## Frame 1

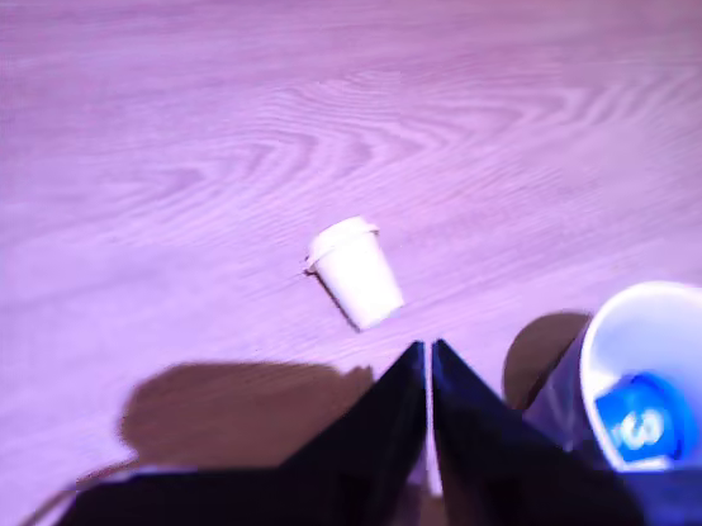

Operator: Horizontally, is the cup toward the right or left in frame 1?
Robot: right
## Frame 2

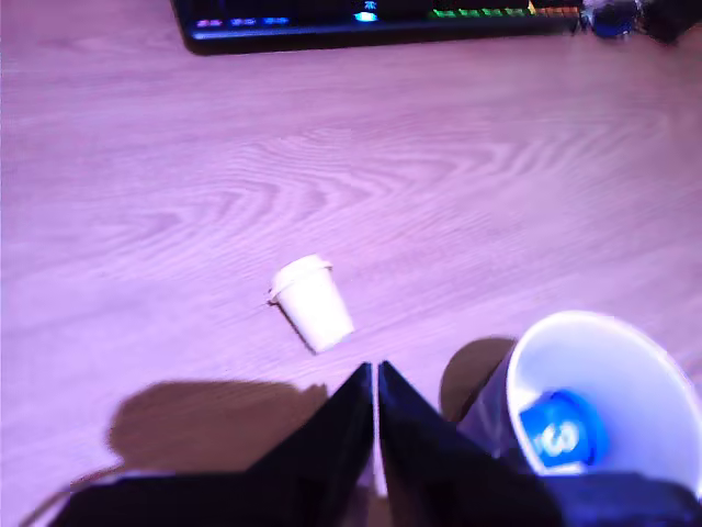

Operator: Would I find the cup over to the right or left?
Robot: right
